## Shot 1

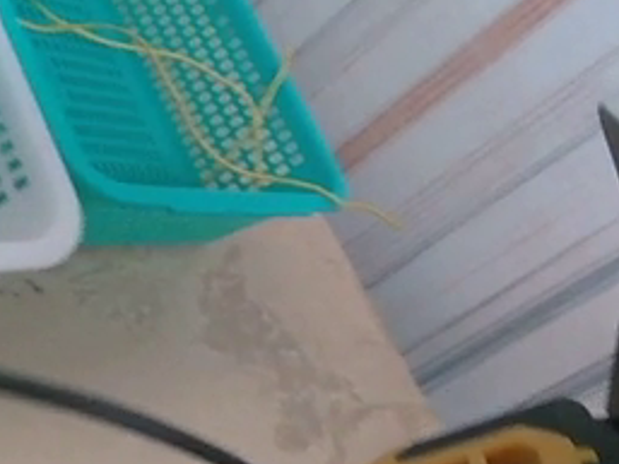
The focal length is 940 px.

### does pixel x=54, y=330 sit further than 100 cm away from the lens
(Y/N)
N

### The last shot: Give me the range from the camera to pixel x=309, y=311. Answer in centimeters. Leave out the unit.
75.4

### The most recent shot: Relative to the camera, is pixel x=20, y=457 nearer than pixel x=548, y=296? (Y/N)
Y

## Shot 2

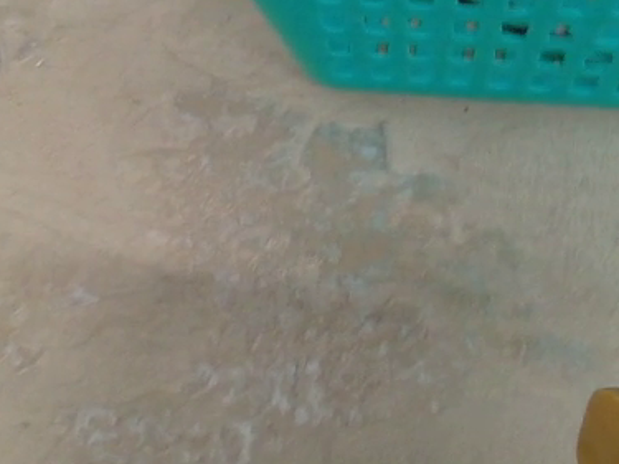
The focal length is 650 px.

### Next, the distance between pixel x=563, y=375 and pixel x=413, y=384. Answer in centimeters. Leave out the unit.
3.5

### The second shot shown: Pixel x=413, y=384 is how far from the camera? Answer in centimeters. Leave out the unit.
16.4

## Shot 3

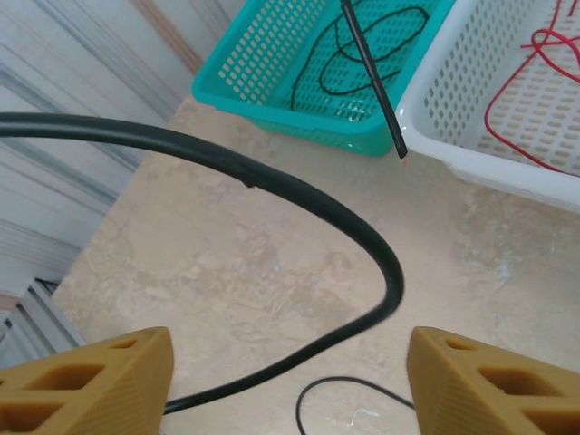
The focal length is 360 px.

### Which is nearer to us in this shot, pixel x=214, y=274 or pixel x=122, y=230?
pixel x=214, y=274

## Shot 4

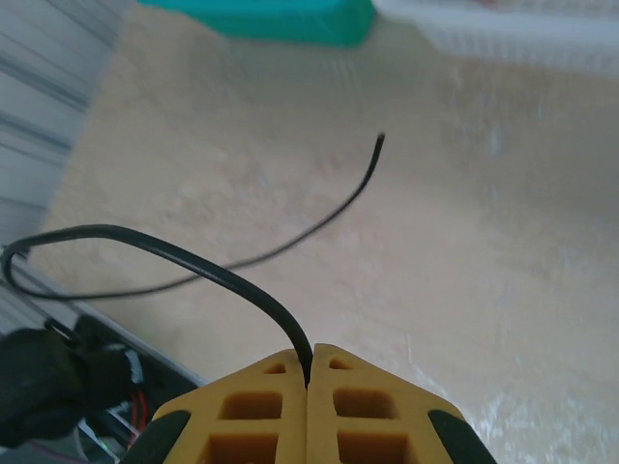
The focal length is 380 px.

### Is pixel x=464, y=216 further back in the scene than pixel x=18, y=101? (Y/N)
N

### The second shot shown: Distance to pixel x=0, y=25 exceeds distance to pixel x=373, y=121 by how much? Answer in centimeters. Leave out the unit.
4.1

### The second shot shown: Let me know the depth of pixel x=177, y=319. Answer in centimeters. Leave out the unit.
17.9

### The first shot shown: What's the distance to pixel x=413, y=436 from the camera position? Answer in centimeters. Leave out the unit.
76.4

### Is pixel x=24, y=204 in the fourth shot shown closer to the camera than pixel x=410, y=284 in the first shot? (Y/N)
Y

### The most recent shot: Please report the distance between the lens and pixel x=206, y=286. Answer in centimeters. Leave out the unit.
41.1

